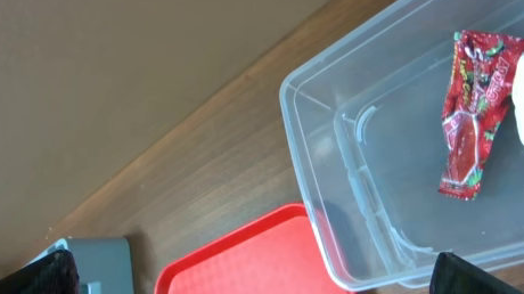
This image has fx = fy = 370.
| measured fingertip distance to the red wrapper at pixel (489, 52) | 29.4 cm |
